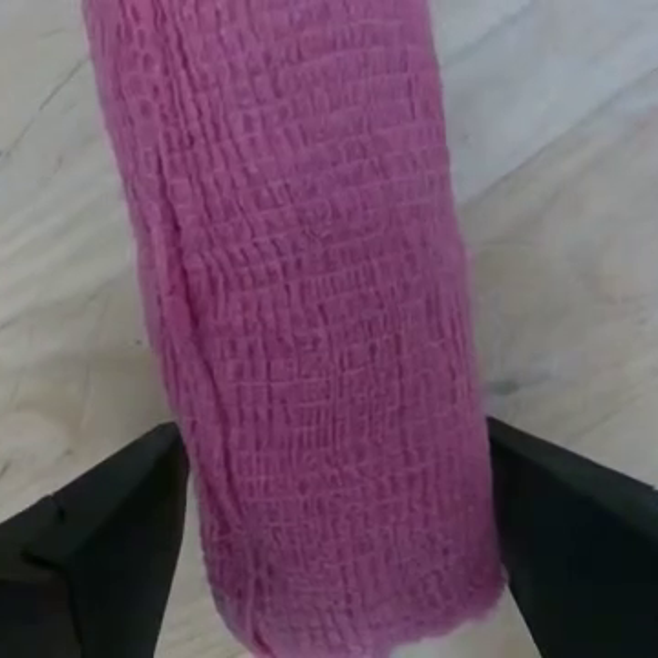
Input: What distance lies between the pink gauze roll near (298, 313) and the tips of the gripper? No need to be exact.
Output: About 4 centimetres straight-line.
